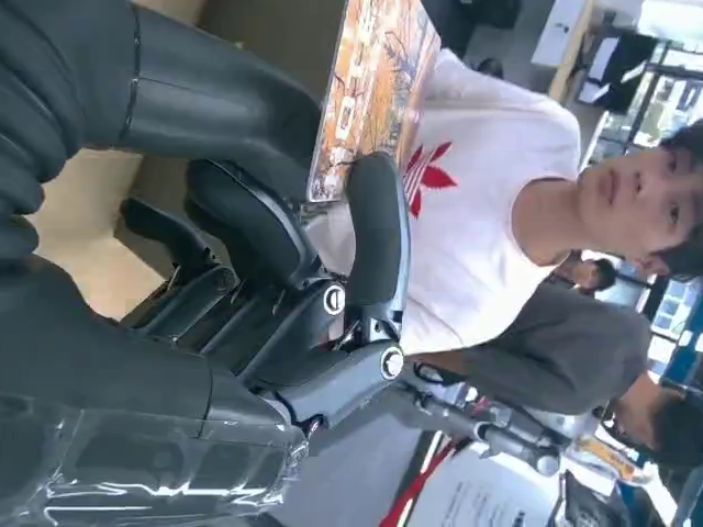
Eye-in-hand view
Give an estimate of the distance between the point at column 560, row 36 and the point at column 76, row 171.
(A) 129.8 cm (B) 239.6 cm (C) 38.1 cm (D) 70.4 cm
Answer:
(B) 239.6 cm
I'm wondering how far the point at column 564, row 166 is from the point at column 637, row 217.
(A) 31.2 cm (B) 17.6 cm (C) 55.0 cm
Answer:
(B) 17.6 cm
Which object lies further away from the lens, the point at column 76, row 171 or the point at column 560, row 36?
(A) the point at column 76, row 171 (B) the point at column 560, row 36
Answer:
(B) the point at column 560, row 36
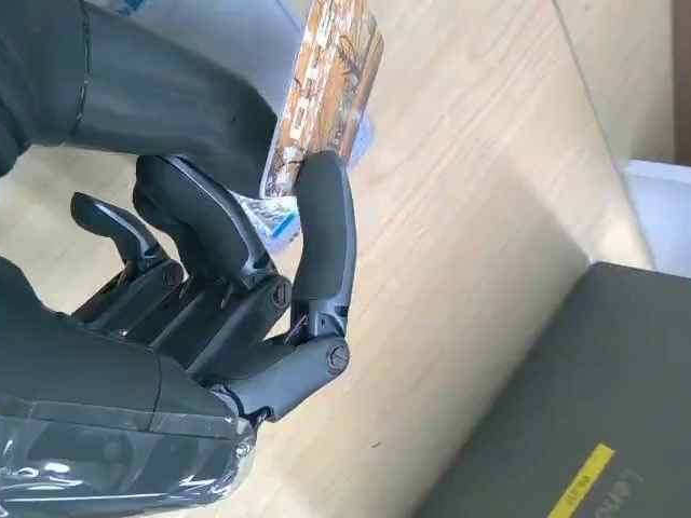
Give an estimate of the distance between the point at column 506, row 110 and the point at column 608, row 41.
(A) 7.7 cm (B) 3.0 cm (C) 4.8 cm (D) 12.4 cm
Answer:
(D) 12.4 cm
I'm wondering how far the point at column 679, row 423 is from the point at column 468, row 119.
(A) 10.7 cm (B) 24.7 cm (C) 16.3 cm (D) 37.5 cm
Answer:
(B) 24.7 cm
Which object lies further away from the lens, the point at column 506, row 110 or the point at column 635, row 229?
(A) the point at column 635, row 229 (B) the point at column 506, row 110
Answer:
(A) the point at column 635, row 229
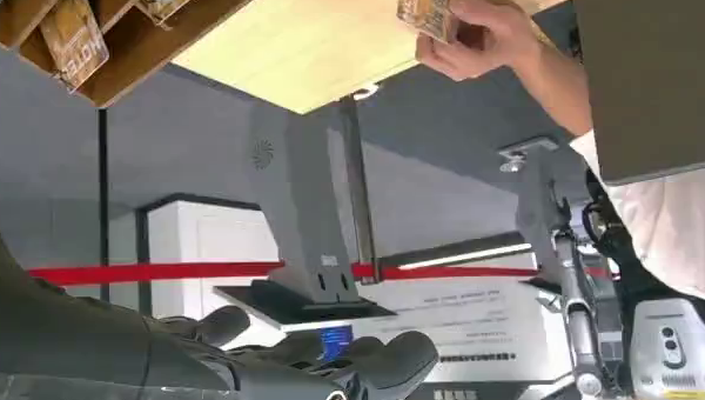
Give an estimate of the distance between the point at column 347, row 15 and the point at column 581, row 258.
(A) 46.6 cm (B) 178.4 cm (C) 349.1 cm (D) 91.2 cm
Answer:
(B) 178.4 cm
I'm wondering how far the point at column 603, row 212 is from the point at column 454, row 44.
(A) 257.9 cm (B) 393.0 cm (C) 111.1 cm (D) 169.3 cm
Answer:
(D) 169.3 cm
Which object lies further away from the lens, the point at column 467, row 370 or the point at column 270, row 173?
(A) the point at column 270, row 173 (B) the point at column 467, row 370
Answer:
(B) the point at column 467, row 370
